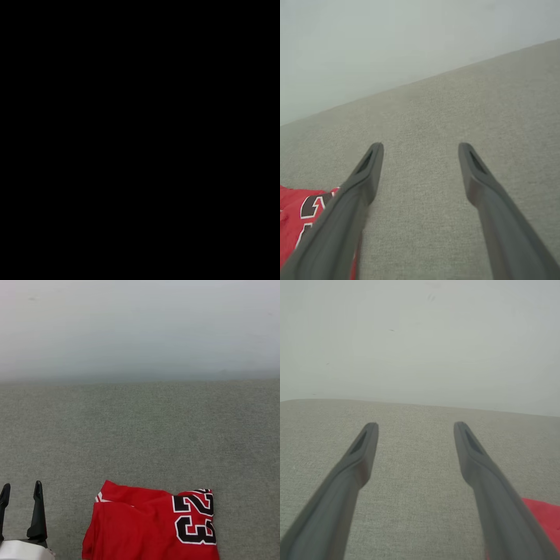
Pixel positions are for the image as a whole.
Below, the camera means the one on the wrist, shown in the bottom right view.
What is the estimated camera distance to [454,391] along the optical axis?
25.55 inches

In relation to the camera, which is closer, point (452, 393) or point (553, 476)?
point (553, 476)

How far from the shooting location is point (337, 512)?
6.0cm

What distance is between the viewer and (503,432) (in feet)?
1.280

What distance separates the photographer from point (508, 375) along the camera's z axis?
2.026 feet

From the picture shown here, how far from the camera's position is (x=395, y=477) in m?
0.268

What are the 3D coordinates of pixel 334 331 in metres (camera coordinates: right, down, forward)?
(-0.260, -0.267, 0.570)

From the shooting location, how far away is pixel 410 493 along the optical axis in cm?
24.7

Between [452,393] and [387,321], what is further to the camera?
[452,393]

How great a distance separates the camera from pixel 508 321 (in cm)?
53.8

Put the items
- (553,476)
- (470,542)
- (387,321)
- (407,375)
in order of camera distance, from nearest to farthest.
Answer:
1. (470,542)
2. (553,476)
3. (387,321)
4. (407,375)

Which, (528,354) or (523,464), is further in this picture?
(528,354)

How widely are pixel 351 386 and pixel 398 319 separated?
27.1 centimetres

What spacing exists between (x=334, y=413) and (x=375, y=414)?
0.089 metres

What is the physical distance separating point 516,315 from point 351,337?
0.492 m

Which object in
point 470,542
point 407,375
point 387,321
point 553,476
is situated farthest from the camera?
point 407,375

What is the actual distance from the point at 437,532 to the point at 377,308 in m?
0.565

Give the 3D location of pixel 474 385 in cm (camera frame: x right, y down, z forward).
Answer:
(18.1, -11.7, 63.6)

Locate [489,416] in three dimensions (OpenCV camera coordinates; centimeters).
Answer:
(16.7, -0.9, 46.1)

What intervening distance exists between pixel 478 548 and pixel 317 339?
662 mm

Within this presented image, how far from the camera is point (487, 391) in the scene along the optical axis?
64.7 cm

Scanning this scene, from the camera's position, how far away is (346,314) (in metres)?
0.544

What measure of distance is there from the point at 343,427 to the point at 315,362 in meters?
0.381
